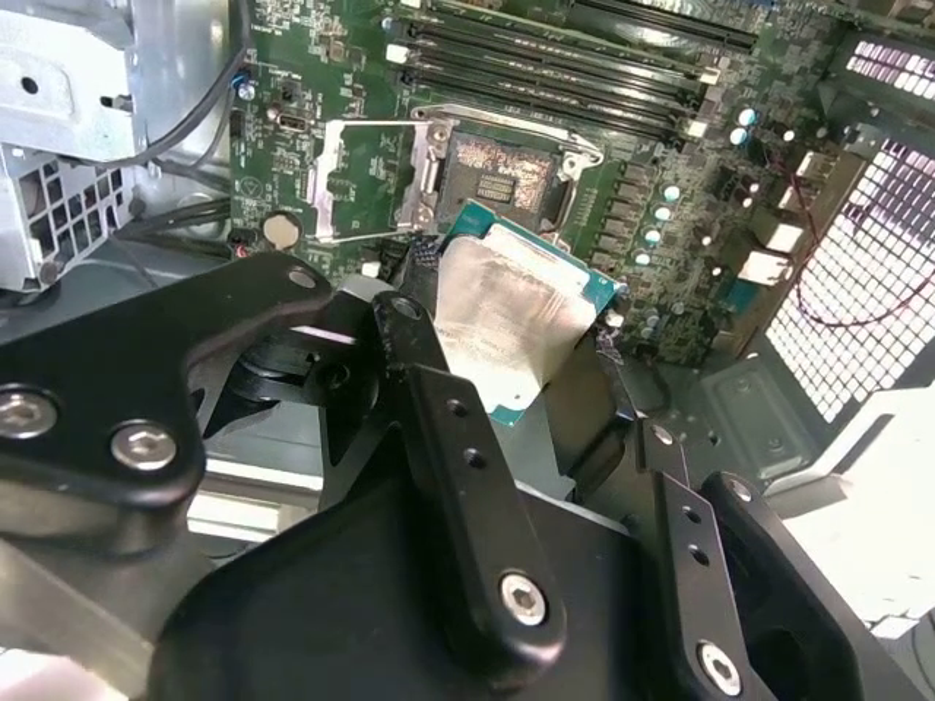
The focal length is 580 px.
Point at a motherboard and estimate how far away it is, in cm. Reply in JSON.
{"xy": [631, 130], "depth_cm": 29.6}
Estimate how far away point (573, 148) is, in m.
0.301
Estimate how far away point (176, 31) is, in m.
0.287
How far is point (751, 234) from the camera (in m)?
0.315
